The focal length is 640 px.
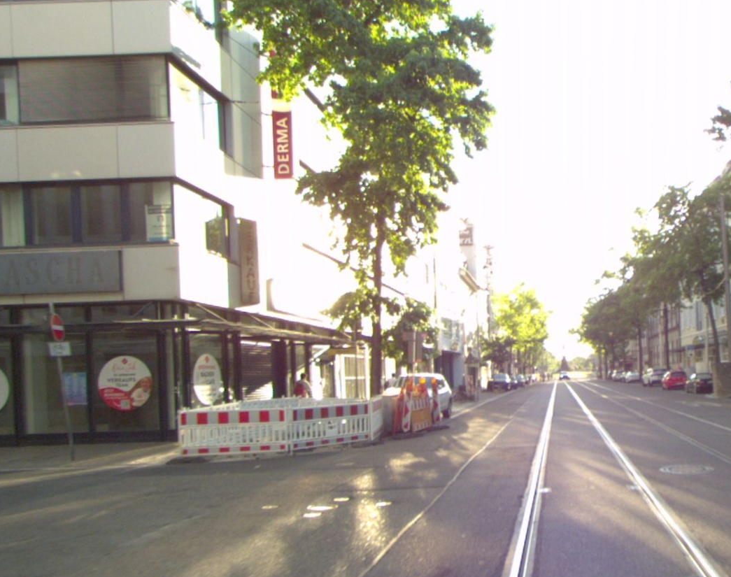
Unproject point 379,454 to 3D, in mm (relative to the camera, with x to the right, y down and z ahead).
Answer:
(390, 3698, 14302)

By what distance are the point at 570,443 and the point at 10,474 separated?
11898mm

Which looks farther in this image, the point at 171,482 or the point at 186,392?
the point at 186,392

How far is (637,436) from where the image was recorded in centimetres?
1424

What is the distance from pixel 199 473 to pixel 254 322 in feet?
28.9

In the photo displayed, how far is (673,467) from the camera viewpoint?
9450mm

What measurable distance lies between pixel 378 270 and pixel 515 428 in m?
6.32

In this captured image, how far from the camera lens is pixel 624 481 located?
8.59 m

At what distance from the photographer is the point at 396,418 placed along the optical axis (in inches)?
694

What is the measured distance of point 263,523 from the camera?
8086 mm

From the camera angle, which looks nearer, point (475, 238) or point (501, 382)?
point (501, 382)

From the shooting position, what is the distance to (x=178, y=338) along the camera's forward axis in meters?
18.4

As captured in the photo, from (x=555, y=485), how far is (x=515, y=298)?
63.4m

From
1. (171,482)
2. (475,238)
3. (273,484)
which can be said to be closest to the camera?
(273,484)

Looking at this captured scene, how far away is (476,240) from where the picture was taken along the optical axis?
252 feet

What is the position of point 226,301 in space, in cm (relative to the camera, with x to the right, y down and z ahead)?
(-354, 47, 1989)

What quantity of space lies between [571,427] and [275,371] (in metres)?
10.9

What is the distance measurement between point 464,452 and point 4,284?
12.3 m

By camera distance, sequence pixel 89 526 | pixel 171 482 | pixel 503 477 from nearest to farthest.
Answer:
pixel 89 526, pixel 503 477, pixel 171 482

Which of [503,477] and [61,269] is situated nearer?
[503,477]

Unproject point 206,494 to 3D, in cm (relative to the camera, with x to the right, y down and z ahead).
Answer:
(-229, 322, 1059)

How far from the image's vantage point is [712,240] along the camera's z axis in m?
34.4

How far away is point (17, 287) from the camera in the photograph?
18.9 m
